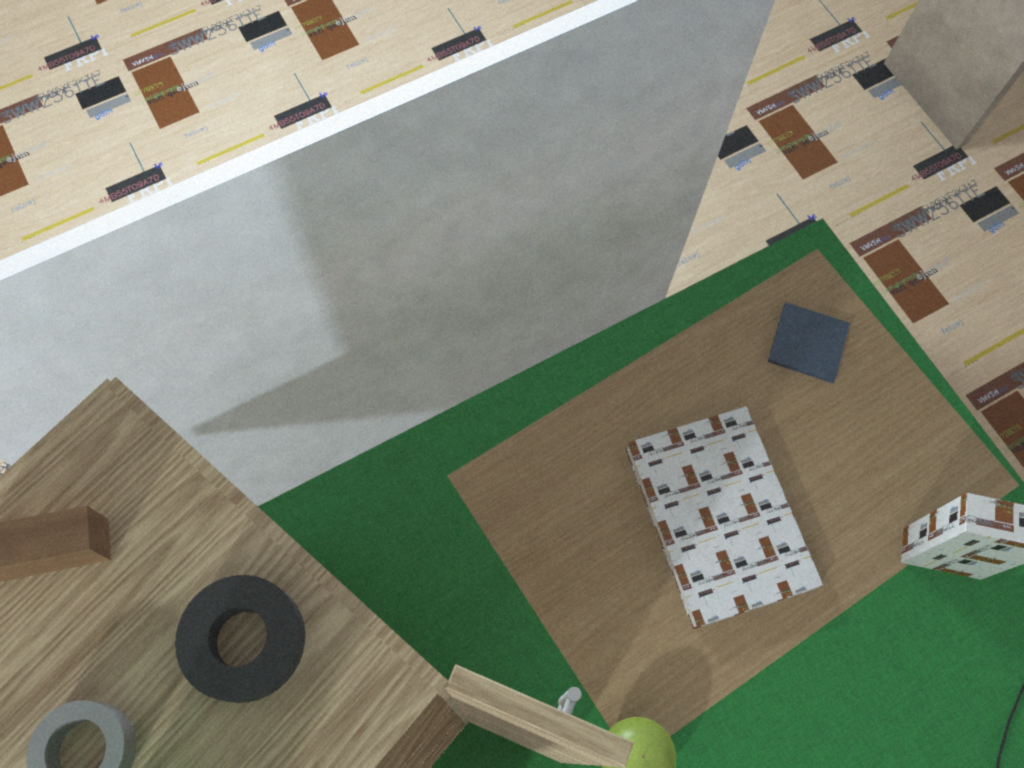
Looking at this photo, what's the depth of the box at pixel (x=967, y=537)? Measure in cm. Reply in plain English.
=> The range from the camera to the box at pixel (x=967, y=537) is 100.8 centimetres.
depth from camera for the book at pixel (x=721, y=517)
Measure in cm. Reply in plain English.
=> The z-distance from the camera to the book at pixel (x=721, y=517) is 114.2 centimetres.
How much distance separates the camera from the tile at pixel (x=809, y=342)? Measure in cm. Reply in plain English.
=> From the viewpoint of this photo, the tile at pixel (x=809, y=342) is 124.2 centimetres away.
Depth of the spot at (x=186, y=62) from the viewer? Measure in cm. Reply in plain English.
=> Looking through the camera, the spot at (x=186, y=62) is about 223.6 centimetres away.
Need depth of the spot at (x=399, y=451) from the camera. Measure in cm. Reply in plain English.
=> The spot at (x=399, y=451) is at a depth of 119.0 centimetres.
Not the pixel distance, the real one: how far is the box at pixel (x=967, y=537) from the tile at pixel (x=809, y=342)? Measure in cm. Reply in plain English.
=> The tile at pixel (x=809, y=342) lies at a distance from the box at pixel (x=967, y=537) of about 32.9 centimetres.
camera to the spot at (x=74, y=733) longer than camera to the spot at (x=312, y=544)? Write 1 for yes and 0 for no.
=> 0
